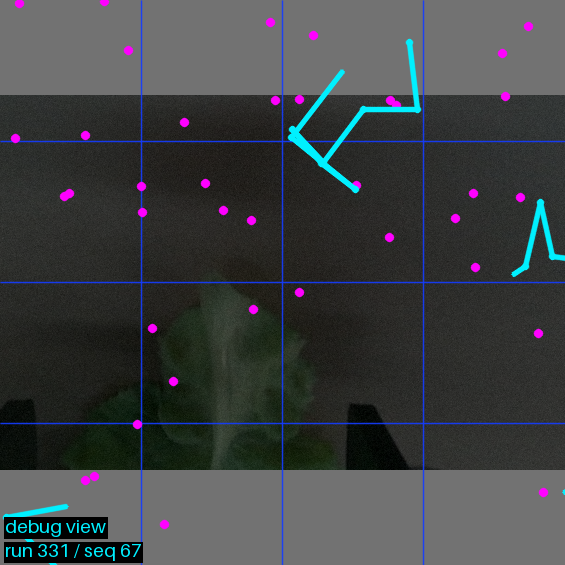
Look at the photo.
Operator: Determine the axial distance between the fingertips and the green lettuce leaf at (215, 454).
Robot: ~35 mm
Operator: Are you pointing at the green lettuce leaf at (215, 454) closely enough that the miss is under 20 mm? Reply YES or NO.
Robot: NO
